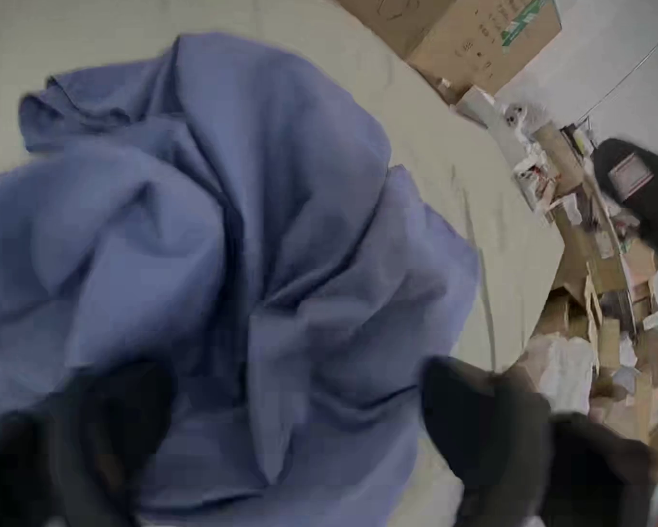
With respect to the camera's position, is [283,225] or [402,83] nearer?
[283,225]

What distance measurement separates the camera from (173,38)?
0.602 feet

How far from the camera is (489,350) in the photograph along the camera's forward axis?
0.810 ft

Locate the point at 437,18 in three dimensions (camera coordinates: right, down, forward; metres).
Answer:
(0.274, -0.546, 0.425)

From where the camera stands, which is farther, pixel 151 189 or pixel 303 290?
pixel 303 290

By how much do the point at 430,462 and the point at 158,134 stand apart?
277 mm

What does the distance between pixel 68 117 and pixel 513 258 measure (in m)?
0.530

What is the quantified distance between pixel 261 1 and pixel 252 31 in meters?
0.178

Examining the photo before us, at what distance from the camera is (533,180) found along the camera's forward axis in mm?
615

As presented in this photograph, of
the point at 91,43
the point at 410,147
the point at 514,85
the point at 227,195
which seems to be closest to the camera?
the point at 227,195

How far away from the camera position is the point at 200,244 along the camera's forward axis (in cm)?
9.1

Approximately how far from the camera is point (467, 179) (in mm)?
373

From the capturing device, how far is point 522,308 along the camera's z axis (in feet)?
1.067

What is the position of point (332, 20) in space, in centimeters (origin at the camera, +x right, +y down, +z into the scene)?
(2.5, -50.5, 42.3)

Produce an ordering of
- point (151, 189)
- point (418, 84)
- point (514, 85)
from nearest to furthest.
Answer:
point (151, 189) < point (418, 84) < point (514, 85)

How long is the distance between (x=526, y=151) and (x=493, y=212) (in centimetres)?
47.0

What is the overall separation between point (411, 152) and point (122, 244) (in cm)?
31.5

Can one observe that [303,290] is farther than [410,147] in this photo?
No

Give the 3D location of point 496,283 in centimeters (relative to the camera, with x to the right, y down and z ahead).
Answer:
(20.9, 2.8, 30.2)

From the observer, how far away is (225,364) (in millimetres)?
111

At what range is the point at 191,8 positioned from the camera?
218 mm

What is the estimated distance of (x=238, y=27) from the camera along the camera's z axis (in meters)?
0.246

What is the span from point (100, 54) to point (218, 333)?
0.878 feet
